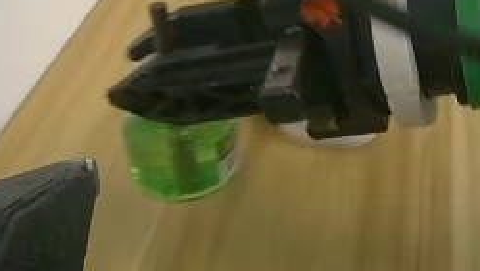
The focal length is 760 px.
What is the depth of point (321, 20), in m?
0.247
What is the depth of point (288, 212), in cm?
36.0
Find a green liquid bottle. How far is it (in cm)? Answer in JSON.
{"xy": [177, 164], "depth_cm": 33.7}
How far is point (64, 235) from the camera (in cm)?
8.9
